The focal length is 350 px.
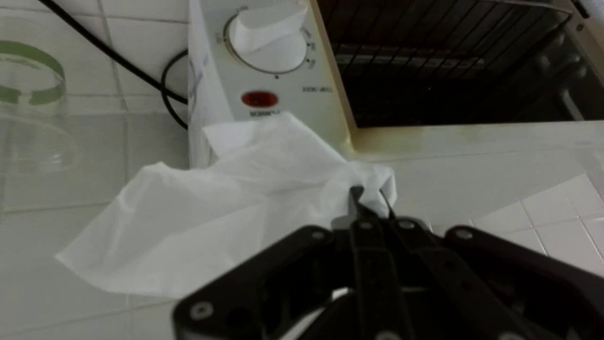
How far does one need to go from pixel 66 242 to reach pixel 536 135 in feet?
1.34

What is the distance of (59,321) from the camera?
312 mm

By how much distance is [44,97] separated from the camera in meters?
0.30

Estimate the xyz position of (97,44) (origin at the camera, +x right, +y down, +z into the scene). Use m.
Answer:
(-0.189, -0.116, 0.318)

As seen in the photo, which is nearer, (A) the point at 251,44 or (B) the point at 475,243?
(B) the point at 475,243

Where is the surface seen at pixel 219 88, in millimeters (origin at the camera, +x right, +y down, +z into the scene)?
(-38, -38, 159)

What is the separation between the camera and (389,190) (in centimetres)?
16.3

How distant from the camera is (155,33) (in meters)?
0.33

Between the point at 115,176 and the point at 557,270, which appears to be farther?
the point at 115,176

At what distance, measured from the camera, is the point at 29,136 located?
368mm

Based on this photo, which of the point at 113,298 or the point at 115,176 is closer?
the point at 113,298

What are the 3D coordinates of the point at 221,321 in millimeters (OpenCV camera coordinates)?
(-20, 36, 83)

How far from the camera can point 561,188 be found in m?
0.62

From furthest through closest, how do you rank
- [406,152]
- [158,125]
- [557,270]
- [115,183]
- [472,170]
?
1. [158,125]
2. [115,183]
3. [472,170]
4. [406,152]
5. [557,270]

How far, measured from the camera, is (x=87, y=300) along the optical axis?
323 millimetres

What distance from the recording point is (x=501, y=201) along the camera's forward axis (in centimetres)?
37.6

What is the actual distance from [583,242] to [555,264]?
0.62m

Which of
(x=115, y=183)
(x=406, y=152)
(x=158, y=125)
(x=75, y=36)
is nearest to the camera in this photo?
(x=406, y=152)

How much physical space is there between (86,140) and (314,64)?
0.33 meters

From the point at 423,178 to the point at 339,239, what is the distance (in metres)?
0.13

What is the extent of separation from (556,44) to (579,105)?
2.58 inches

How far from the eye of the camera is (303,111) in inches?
6.41

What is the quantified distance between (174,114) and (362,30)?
23.2 centimetres
